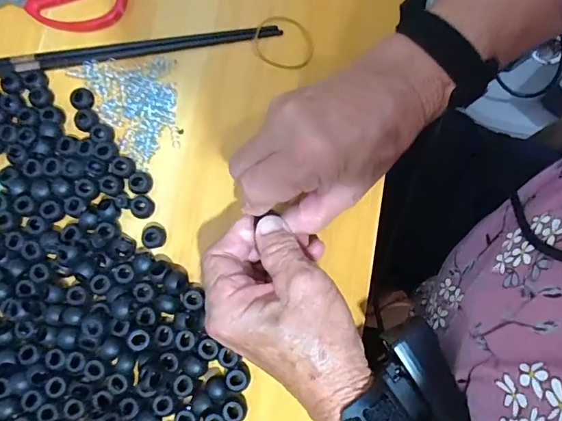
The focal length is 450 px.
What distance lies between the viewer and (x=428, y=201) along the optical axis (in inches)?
17.98

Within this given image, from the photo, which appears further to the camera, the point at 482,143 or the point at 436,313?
the point at 482,143

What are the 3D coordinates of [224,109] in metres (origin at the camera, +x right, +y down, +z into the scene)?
(-0.045, -0.081, 0.362)

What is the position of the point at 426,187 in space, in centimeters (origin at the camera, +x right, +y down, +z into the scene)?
(15.0, -2.4, 45.3)

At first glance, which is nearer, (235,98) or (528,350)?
(528,350)

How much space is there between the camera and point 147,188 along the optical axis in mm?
350

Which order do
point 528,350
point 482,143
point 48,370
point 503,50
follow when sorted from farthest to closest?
point 482,143 > point 48,370 > point 503,50 > point 528,350

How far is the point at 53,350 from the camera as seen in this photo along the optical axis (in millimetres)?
327

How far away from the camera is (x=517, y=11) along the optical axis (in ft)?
0.816

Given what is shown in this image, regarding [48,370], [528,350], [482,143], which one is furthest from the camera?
[482,143]

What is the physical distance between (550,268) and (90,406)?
0.307 metres

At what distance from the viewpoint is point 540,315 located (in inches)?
8.81

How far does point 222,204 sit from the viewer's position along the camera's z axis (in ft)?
1.128

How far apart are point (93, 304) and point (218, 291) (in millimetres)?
122

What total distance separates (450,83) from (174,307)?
0.779ft

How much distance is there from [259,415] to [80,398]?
0.138 metres

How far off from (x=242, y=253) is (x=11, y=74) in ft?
0.818

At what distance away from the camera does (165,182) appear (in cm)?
35.6

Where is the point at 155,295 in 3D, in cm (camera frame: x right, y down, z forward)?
(-9.0, 6.2, 32.8)

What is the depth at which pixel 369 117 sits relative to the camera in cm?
25.3

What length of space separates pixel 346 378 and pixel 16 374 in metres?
0.238

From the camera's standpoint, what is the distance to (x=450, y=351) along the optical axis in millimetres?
298

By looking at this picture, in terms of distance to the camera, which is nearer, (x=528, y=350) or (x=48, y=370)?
(x=528, y=350)
